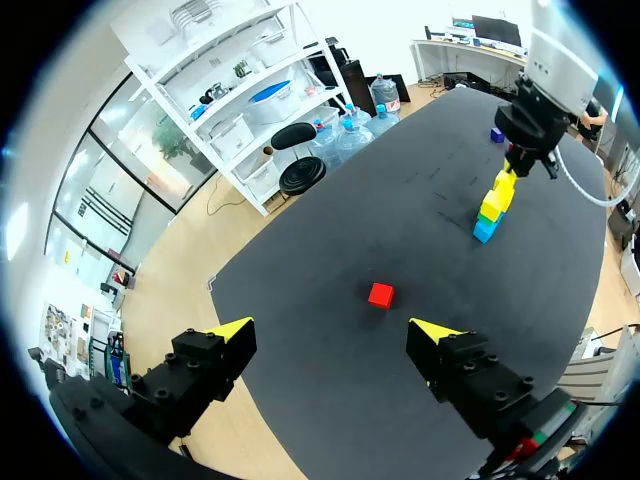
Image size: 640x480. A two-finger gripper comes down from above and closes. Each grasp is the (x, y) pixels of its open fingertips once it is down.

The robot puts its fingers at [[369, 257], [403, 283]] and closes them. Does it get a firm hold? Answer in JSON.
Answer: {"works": false, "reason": "misses"}

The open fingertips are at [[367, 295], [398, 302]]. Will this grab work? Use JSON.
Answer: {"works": true}

